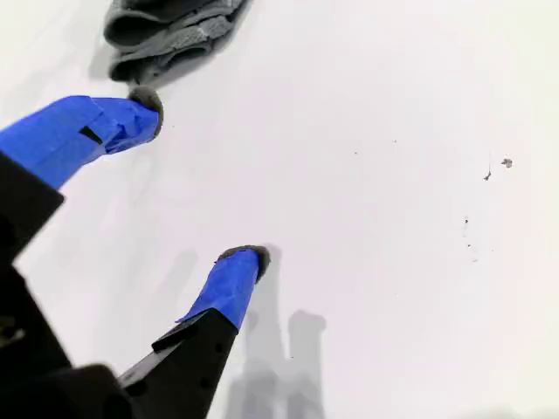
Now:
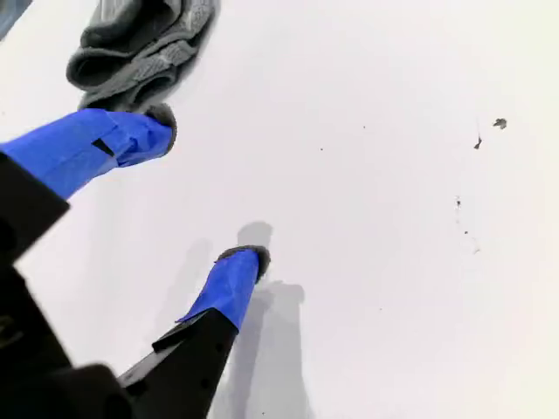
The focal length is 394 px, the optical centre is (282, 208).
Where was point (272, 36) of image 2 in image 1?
out of view
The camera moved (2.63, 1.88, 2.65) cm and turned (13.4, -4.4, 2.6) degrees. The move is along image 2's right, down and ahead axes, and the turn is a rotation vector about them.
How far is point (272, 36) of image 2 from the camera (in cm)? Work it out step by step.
In image 1: out of view, so can't triangulate
Estimated depth ≈ 20.9 cm
